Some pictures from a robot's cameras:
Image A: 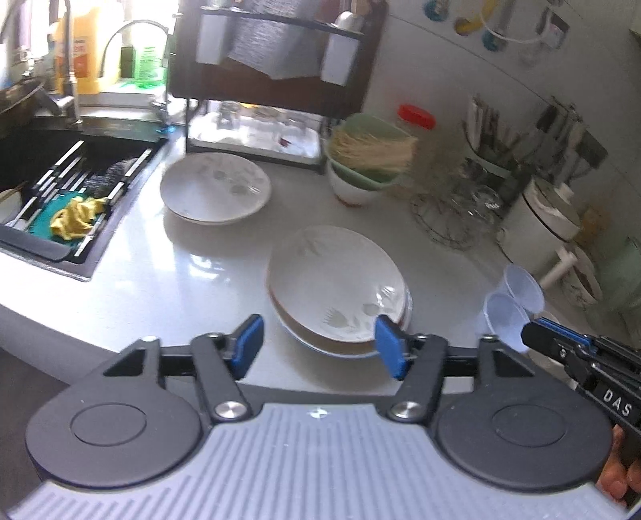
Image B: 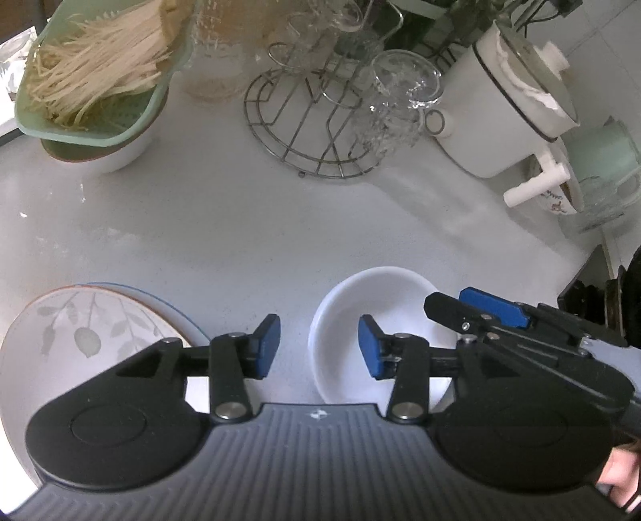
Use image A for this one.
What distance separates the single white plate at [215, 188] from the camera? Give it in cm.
49.2 cm.
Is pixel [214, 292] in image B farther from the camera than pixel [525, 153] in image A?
No.
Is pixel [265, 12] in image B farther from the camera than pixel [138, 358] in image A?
Yes.
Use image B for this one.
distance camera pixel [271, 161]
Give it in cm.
27.9 cm.
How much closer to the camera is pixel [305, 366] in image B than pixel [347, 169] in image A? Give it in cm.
24.9 cm.
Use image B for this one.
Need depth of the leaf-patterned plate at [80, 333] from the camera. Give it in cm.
15.9 cm.
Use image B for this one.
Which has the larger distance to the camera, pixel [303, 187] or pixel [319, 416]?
Pixel [303, 187].
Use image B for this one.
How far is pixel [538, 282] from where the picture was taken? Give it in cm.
39.3 cm.
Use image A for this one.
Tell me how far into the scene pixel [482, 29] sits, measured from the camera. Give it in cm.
47.2 cm.
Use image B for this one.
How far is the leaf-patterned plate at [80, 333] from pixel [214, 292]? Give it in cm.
11.4 cm.
